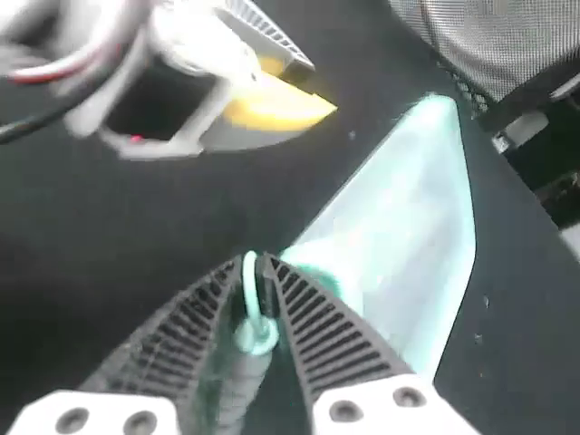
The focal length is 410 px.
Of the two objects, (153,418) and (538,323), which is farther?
(538,323)

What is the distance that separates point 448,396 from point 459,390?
0.014 meters

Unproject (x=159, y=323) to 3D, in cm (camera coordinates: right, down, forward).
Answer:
(-2.9, 2.6, 9.7)

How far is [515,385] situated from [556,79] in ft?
1.338

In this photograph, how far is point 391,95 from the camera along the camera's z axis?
463mm

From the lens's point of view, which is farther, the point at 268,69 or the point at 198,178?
the point at 198,178

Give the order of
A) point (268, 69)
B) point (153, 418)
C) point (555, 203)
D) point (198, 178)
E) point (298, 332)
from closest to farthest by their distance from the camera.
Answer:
point (153, 418), point (298, 332), point (268, 69), point (198, 178), point (555, 203)

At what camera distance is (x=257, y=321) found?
0.124 meters

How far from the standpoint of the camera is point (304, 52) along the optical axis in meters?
0.430

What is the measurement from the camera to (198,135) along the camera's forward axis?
13.3 cm

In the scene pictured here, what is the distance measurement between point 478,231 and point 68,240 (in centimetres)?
36.5

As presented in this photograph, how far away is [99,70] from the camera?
111mm

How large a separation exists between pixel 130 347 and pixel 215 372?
22 mm

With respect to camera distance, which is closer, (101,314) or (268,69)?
(268,69)

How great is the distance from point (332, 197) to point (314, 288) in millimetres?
244

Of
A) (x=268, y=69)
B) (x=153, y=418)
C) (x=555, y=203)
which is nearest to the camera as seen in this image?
(x=153, y=418)

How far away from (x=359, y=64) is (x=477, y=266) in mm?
250

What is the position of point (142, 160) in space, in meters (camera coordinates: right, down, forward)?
(-0.099, -0.036, 0.288)

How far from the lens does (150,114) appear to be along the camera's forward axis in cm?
12.0

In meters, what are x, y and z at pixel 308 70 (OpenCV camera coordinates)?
(0.011, -0.066, 0.191)

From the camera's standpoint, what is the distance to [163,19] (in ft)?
0.357

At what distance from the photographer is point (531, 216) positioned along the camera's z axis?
0.473 m

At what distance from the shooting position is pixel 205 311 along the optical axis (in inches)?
4.13
